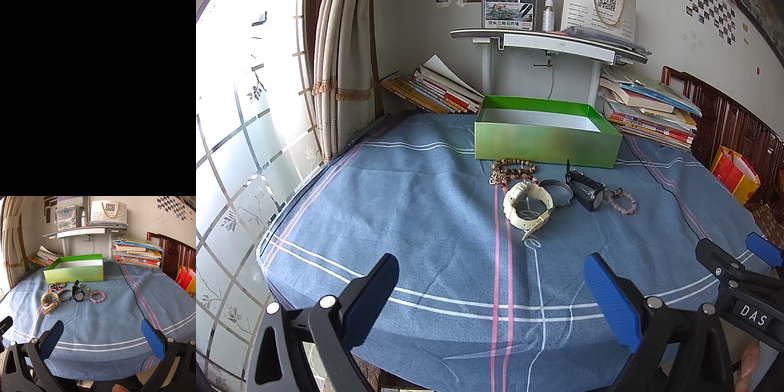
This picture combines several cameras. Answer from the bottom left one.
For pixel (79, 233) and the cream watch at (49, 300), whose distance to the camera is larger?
Pixel (79, 233), I'd say.
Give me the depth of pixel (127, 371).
Depth: 13 centimeters.
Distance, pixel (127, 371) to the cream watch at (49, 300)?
Looks like 31 centimeters.
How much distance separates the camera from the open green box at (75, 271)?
Estimated at 37 centimeters.
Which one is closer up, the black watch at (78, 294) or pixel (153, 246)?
The black watch at (78, 294), it seems.
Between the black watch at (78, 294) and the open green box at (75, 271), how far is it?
The distance is about 13 centimeters.
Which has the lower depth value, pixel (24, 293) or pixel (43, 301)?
Pixel (43, 301) sits closer.
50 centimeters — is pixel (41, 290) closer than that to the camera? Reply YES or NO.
YES
